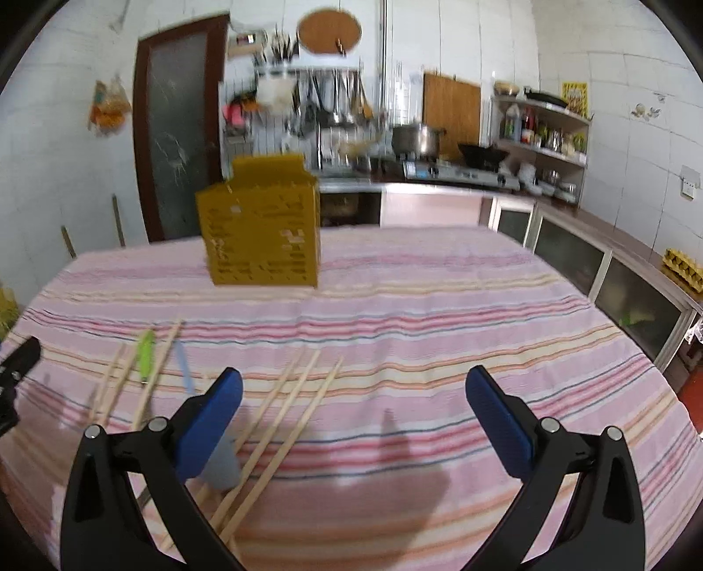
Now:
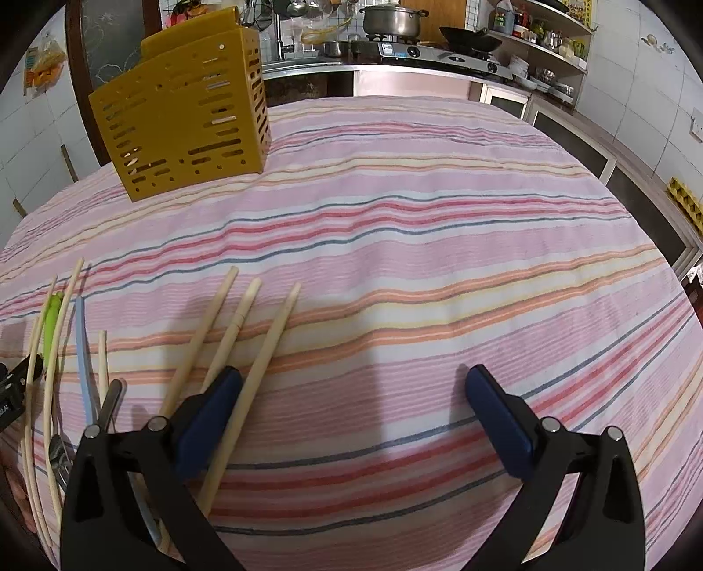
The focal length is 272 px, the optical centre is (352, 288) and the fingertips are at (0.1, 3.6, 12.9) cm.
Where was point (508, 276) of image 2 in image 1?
[465, 358]
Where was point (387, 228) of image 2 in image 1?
[395, 331]
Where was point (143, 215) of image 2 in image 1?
[230, 299]
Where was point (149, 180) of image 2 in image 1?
[232, 273]
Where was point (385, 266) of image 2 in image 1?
[391, 350]
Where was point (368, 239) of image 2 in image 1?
[384, 336]
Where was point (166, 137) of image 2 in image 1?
[252, 247]
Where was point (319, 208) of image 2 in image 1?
[356, 317]
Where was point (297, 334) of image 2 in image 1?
[341, 381]
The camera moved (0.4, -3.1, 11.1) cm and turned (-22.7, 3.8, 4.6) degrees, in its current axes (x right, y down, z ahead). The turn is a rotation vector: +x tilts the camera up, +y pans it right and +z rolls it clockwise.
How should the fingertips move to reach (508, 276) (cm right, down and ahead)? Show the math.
Match in image 1: (465, 358)
Lens distortion: noticeable, but triangulation still works here
Without the rotation = (465, 358) rotated by (22.7, -3.8, -4.6) degrees = (443, 240)
Disparity in x = 443 - 508 = -65 px
Pixels from centre = 443 - 352 = 91 px
Depth = (focal length * move right - pixels from centre * move ahead) / disparity = (272 * 0.4 - 91 * 11.1) / (-65) = (108.8 - 1010.1) / (-65) = -901.3 / (-65) = 13.9 cm
Right of the camera ~ 9.1 cm
Down from the camera ~ -0.7 cm
From the fingertips = (right, down, depth) - fingertips = (9.1, -0.7, 13.9) - (0.1, 3.6, 12.9) = (9.0, -4.3, 1.0) cm
Between the fingers? no
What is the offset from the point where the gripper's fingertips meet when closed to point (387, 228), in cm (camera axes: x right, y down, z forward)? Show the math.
Match in image 1: (395, 331)
Lens distortion: too large to triangulate
Depth ~ 15.7 cm
Right of the camera ~ 2.1 cm
Down from the camera ~ -3.6 cm
From the fingertips = (right, down, depth) - fingertips = (2.1, -3.6, 15.7) - (0.1, 3.6, 12.9) = (2.0, -7.2, 2.8) cm
Between the fingers? no
